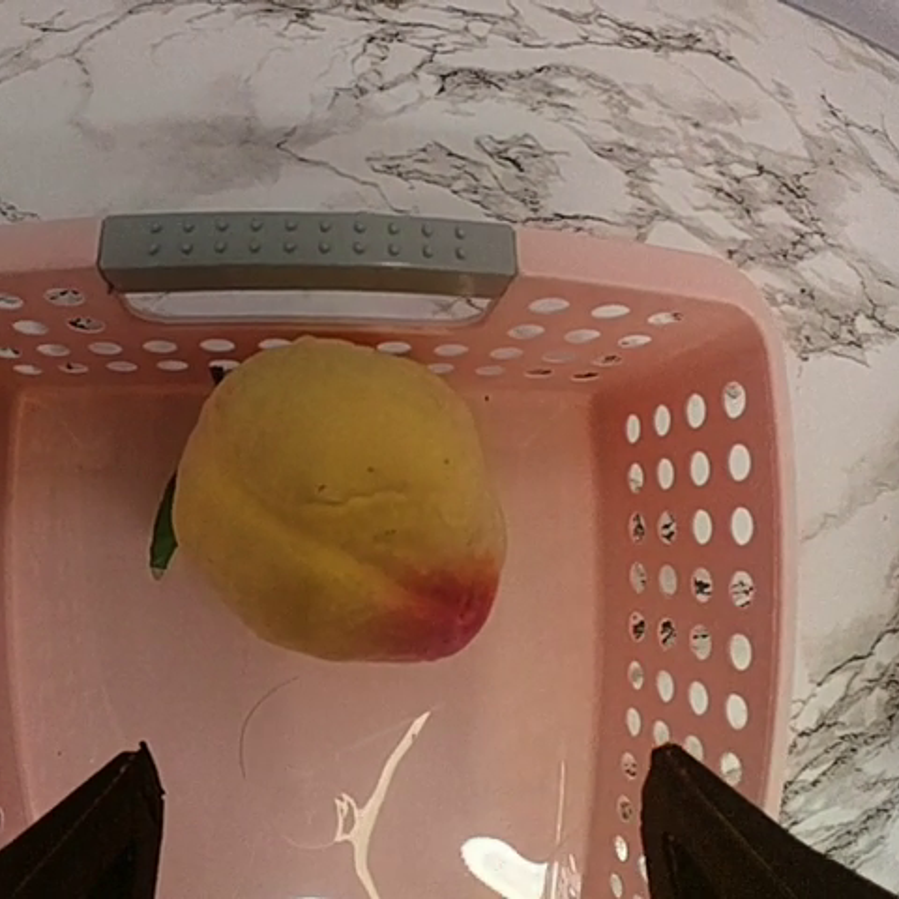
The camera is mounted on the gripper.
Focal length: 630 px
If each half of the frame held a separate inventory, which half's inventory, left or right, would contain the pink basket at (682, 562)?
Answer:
right
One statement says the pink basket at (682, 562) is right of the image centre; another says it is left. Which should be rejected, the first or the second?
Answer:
the second
